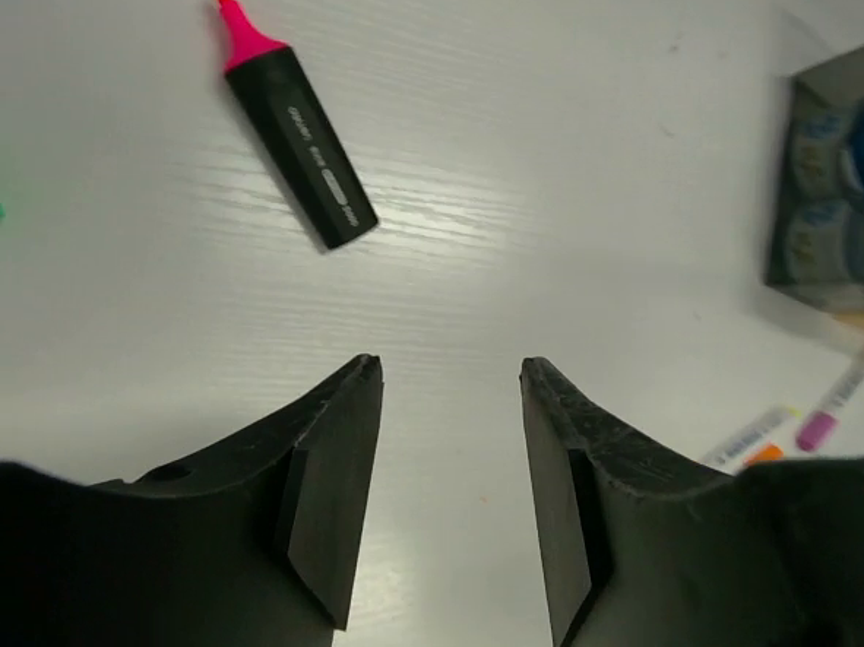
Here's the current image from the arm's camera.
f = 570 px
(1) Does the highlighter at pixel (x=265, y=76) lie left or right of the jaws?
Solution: left
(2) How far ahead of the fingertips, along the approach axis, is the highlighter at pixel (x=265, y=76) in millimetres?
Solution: 105
